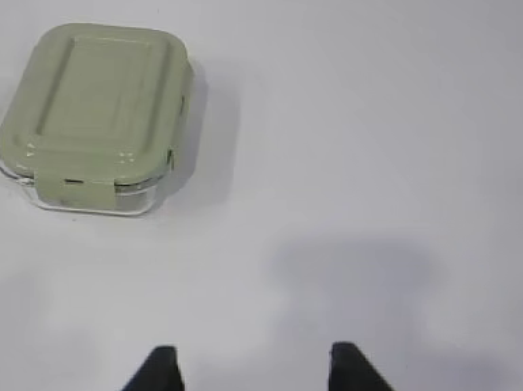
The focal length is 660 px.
The width across the lunch box seen at (95, 113) works out to 10.7 cm.
Along the camera's viewing axis, the lunch box seen at (95, 113) is 41.2 cm out.
